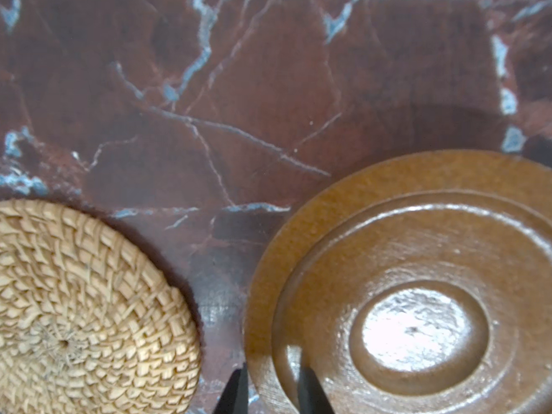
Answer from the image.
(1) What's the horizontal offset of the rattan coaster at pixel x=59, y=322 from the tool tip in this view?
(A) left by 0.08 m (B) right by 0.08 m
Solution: A
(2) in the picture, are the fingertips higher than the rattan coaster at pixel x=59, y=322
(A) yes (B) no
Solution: B
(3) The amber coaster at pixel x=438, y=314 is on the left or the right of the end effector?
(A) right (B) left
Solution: A
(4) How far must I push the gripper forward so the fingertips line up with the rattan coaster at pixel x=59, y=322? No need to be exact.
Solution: 0.02 m
